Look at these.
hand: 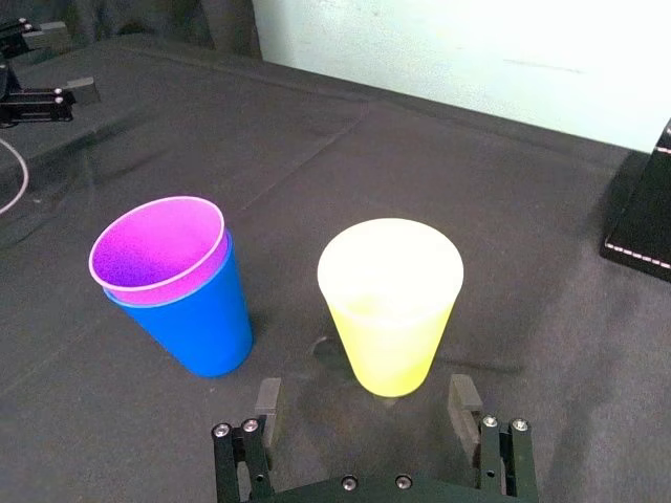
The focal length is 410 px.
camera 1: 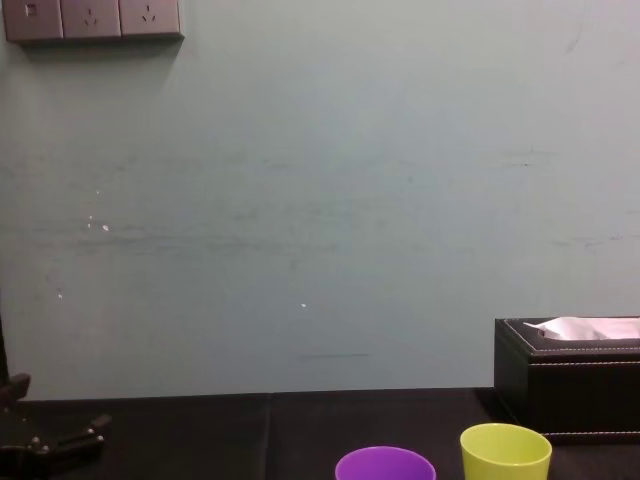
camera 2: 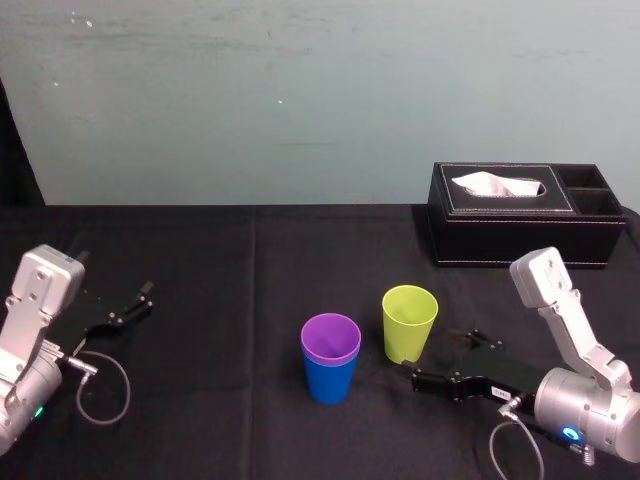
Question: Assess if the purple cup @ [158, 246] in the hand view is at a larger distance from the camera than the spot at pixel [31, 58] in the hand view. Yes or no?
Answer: no

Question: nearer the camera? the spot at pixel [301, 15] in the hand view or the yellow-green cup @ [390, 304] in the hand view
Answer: the yellow-green cup @ [390, 304] in the hand view

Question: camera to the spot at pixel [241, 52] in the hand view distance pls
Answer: about 74.7 centimeters

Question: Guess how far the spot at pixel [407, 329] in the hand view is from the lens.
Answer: about 16.3 centimeters

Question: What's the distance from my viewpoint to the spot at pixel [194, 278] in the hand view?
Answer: about 18.2 centimeters

